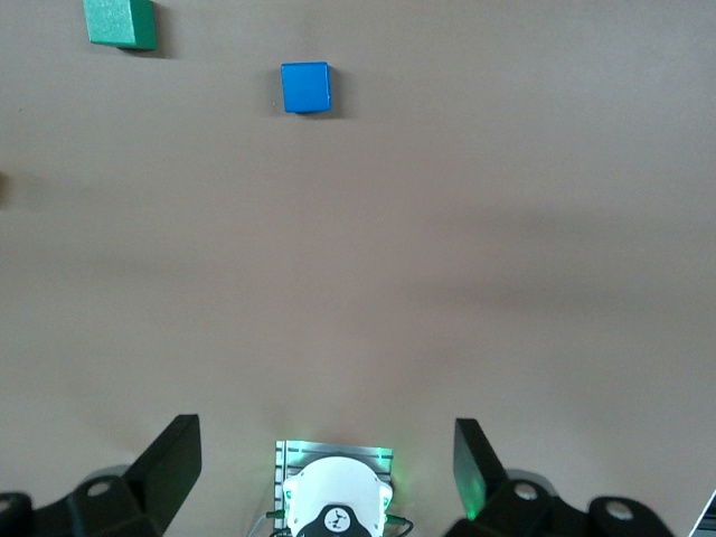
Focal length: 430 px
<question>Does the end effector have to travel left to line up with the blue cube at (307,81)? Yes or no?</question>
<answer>Yes</answer>
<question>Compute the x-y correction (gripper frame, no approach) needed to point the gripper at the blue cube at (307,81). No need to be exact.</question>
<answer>Left 0.04 m, then up 0.23 m</answer>
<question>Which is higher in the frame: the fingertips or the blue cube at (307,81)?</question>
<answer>The blue cube at (307,81)</answer>
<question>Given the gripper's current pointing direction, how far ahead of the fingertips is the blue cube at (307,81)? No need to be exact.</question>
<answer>0.33 m</answer>
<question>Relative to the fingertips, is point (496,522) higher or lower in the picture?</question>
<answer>Lower</answer>
